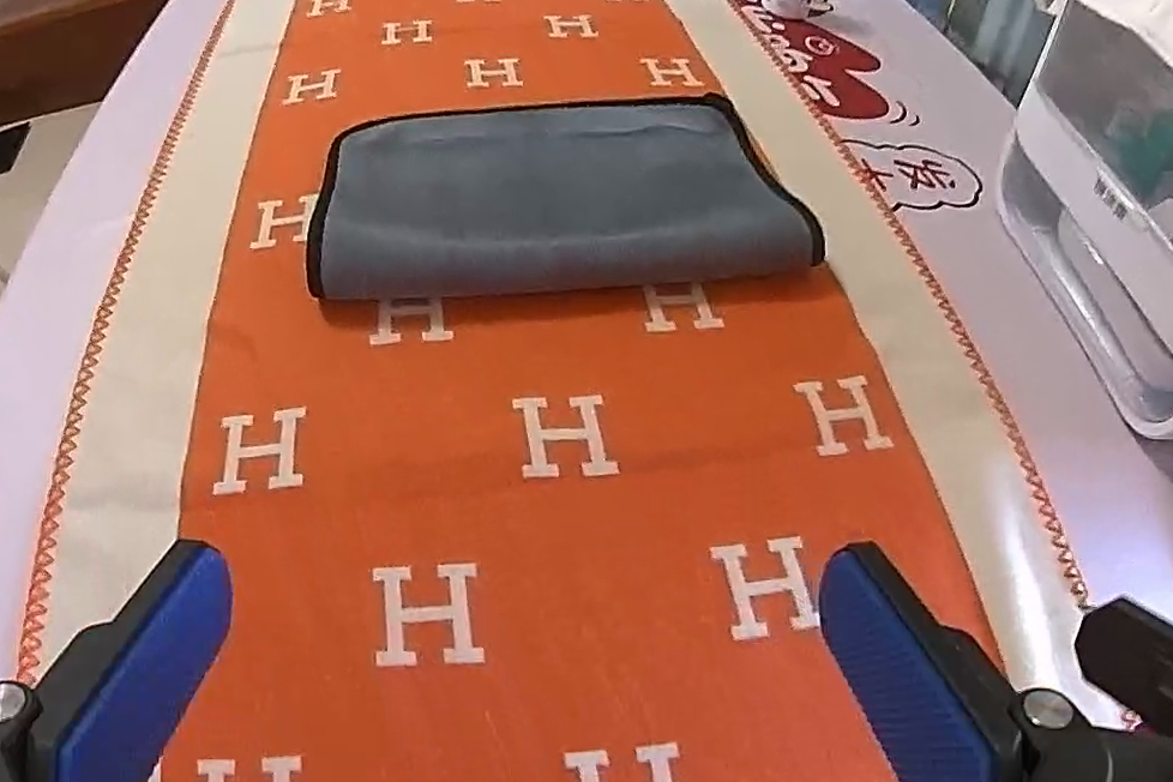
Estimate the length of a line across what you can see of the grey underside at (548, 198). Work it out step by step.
Real size ~ 28.4 cm
Endpoints: (326, 211), (771, 187)
Apparent size = sqrt((771 - 326)**2 + (211 - 187)**2) = 446 px
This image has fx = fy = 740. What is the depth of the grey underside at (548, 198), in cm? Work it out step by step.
Distance from the camera = focal length * real size / apparent size = 740 * 28.4 / 446 = 47.1 cm
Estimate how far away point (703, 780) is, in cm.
24.9
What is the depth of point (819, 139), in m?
0.53
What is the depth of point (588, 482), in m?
0.34
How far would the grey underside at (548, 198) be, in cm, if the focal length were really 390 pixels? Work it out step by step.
Distance from the camera = focal length * real size / apparent size = 390 * 28.4 / 446 = 24.8 cm
